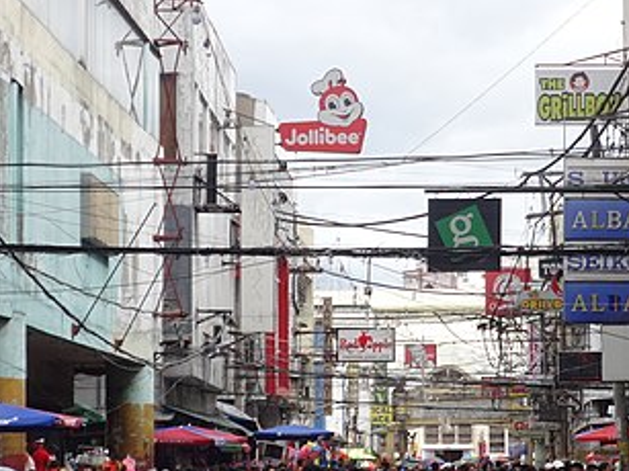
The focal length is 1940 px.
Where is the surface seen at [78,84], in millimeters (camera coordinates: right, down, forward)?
(-5442, -3474, 44945)

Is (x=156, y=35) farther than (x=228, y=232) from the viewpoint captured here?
No

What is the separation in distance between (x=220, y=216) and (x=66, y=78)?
1054 inches

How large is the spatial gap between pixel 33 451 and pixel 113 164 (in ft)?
41.3

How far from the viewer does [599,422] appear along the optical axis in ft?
254

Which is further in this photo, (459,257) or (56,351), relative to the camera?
(56,351)

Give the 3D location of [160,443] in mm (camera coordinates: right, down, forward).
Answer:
(-4466, 6040, 56095)

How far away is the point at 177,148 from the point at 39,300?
20.9 metres

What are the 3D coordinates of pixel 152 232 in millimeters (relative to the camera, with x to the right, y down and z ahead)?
(-4585, -85, 54935)

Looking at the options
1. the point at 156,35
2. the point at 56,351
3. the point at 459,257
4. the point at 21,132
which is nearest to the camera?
the point at 459,257

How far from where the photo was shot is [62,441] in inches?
2065

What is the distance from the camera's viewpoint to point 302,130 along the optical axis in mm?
61189

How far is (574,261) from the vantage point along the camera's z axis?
44866mm

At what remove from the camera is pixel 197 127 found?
66051 millimetres

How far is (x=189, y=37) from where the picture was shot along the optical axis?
62.9 metres

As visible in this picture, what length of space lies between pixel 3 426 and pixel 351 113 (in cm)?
3198

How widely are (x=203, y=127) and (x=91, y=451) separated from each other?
26.0 metres

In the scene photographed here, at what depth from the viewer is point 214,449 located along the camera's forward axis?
64.3 metres

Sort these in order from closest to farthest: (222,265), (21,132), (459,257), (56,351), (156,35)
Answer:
1. (459,257)
2. (21,132)
3. (56,351)
4. (156,35)
5. (222,265)

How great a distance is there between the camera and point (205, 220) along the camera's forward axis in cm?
6724

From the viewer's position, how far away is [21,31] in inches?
1537

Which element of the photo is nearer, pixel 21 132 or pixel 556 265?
pixel 21 132

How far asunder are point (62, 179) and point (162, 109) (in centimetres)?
1824
